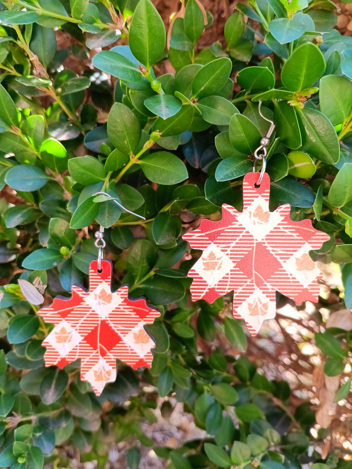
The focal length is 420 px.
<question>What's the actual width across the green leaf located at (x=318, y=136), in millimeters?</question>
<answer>11 millimeters.</answer>
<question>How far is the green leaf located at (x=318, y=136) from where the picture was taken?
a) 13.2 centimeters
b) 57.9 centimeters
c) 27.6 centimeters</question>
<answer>a</answer>
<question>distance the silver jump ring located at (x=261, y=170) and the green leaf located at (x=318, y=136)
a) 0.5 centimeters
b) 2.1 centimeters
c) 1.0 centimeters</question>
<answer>b</answer>
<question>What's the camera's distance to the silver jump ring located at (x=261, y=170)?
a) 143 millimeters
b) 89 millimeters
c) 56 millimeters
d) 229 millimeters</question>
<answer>a</answer>
